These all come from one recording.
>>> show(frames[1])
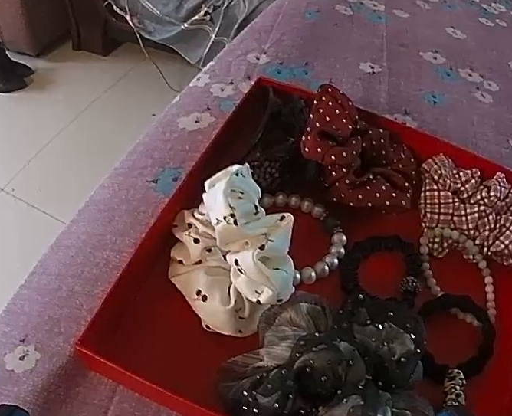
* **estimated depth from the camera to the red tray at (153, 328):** 246 mm
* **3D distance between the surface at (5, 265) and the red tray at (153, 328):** 1102 mm
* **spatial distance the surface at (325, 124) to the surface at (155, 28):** 1319 mm
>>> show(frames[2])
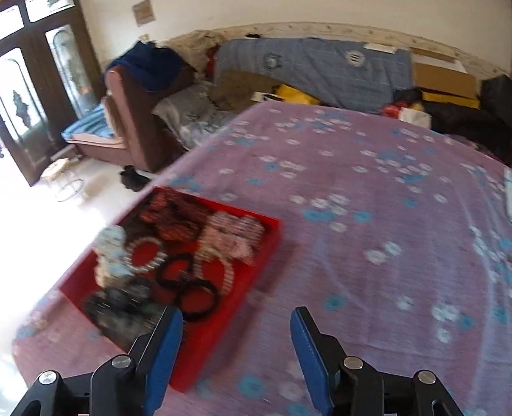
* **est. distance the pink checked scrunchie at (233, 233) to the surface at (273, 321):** 121 mm
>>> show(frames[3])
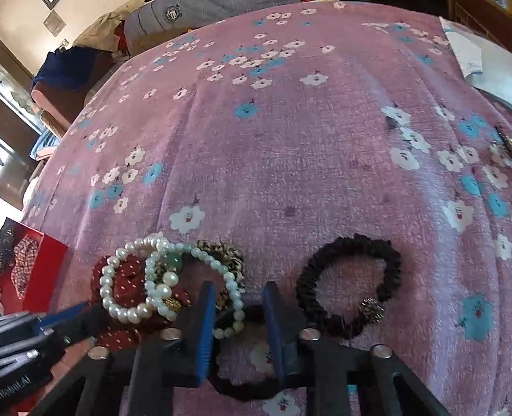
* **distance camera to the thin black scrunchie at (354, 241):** 124 mm
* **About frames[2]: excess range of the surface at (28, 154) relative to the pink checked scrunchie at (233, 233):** 1996 mm
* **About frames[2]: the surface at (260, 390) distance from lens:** 208 mm
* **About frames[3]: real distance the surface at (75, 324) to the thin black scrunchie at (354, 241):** 181 mm
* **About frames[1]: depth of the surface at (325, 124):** 290 mm
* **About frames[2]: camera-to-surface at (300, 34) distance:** 1621 mm
